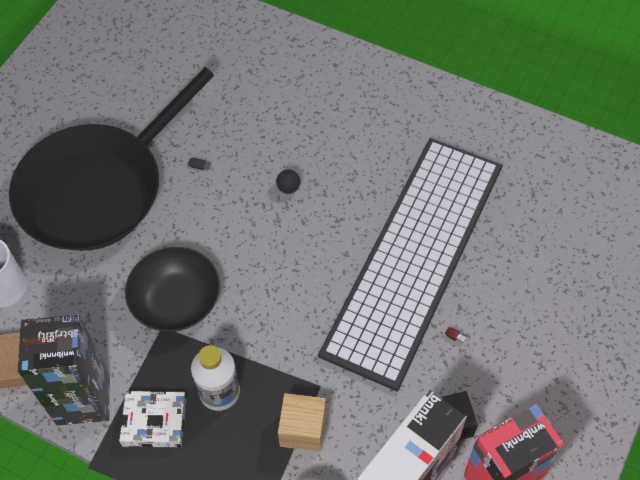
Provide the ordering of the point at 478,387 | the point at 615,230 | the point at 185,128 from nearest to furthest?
the point at 478,387 → the point at 615,230 → the point at 185,128

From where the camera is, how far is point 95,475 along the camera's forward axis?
82.05 inches

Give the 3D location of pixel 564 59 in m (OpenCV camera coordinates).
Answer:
(0.636, -0.470, 2.614)

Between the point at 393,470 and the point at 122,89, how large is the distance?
0.88 meters

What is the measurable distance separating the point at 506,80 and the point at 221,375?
1479 millimetres

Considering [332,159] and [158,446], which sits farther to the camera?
[332,159]

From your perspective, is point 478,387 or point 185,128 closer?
point 478,387

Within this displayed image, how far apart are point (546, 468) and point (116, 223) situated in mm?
764

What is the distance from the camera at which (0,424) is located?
2142 millimetres

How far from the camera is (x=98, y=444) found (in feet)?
4.72

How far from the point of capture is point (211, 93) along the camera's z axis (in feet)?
5.74

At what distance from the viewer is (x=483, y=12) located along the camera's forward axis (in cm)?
269.8

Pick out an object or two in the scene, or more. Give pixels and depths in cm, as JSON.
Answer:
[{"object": "keyboard", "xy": [410, 265], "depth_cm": 155.6}, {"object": "box", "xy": [153, 419], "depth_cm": 142.8}]

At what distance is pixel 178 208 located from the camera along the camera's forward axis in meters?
1.63

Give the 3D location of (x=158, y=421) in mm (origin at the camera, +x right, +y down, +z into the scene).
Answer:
(-229, 258, 1426)

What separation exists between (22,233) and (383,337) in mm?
605

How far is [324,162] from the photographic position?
1.68 m

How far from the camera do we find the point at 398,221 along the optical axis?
1596 millimetres
